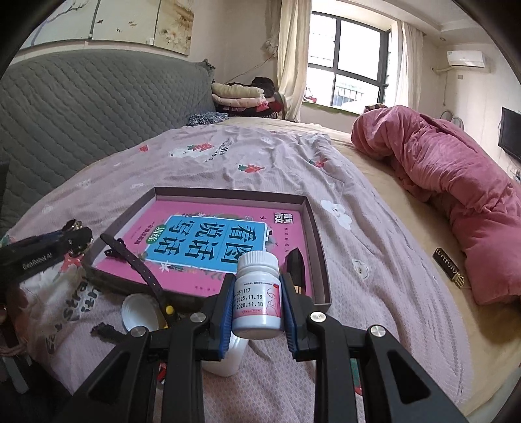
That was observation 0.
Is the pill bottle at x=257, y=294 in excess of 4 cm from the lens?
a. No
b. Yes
b.
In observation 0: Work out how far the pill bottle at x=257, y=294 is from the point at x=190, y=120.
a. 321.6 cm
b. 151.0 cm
b.
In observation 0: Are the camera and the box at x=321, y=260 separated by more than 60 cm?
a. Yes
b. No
b.
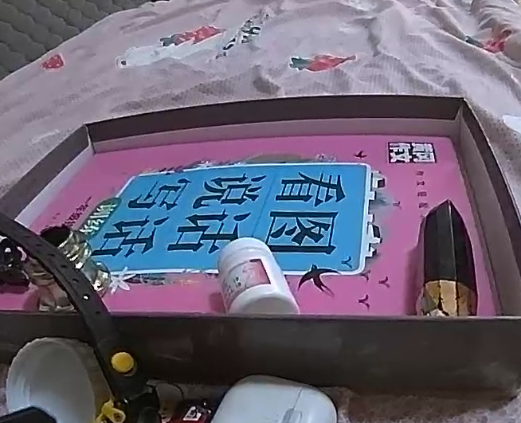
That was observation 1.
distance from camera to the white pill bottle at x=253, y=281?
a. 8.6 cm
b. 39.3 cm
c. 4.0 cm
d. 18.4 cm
d.
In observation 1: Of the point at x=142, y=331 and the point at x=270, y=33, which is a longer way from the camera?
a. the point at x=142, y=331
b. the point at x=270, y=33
b.
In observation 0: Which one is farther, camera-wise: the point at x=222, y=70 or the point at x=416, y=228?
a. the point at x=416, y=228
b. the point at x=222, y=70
b.
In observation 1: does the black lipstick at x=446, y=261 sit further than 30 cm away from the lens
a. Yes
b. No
b.
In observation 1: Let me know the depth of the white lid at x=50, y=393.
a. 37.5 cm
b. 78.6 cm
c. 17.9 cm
c.
